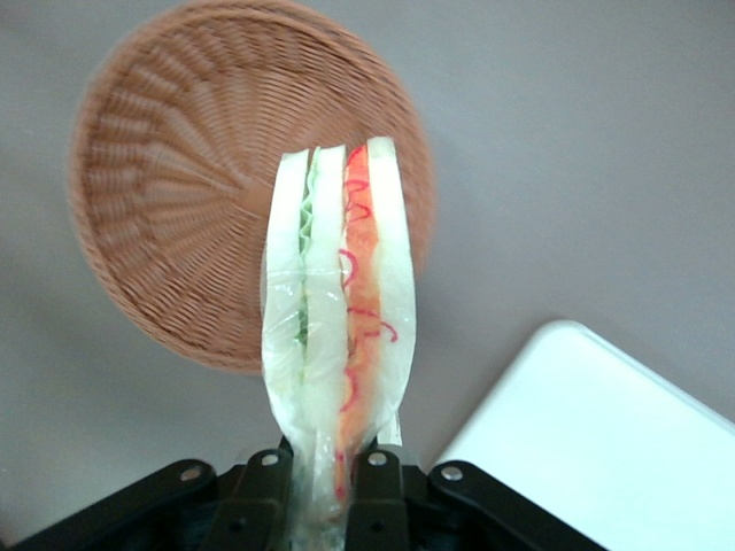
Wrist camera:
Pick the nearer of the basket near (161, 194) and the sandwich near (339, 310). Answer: the sandwich
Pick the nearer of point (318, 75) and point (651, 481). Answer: point (318, 75)
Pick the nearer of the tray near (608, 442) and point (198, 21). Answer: point (198, 21)
